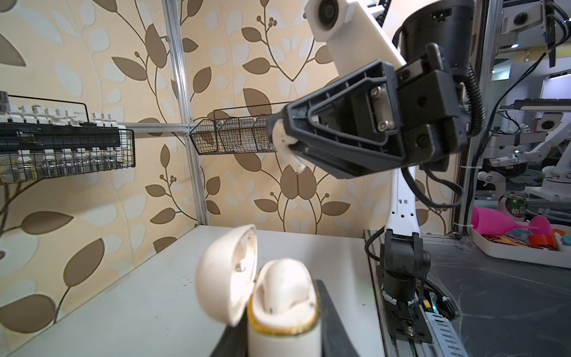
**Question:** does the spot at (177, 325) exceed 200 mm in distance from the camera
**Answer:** yes

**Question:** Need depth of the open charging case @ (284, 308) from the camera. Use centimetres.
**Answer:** Approximately 5.9 cm.

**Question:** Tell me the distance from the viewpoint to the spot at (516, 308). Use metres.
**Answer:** It's roughly 0.406 m from the lens.

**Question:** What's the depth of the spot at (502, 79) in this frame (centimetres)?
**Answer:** Approximately 54.2 cm.

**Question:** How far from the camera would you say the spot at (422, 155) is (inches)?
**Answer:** It's roughly 4.7 in from the lens.

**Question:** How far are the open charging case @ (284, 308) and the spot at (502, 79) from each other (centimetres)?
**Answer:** About 81.6 cm.

